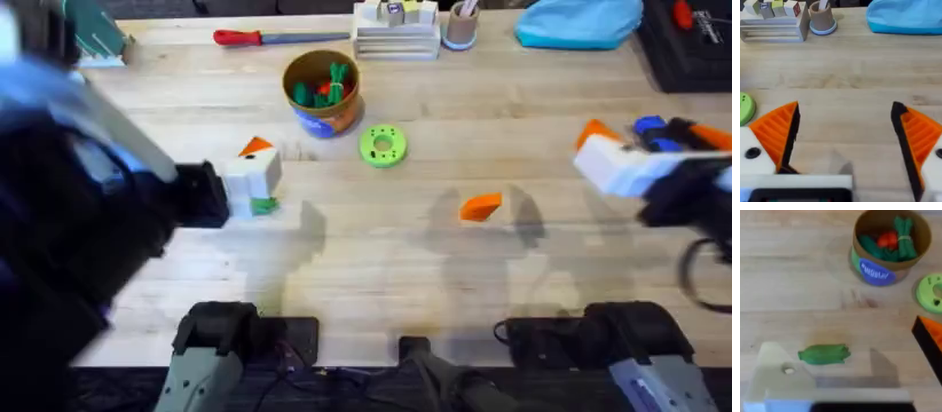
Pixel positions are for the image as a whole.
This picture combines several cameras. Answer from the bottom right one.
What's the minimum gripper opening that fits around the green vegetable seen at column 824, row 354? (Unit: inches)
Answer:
1.4 inches
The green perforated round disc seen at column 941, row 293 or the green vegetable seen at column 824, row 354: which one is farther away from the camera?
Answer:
the green perforated round disc
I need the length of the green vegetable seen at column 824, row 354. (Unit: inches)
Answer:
3.7 inches
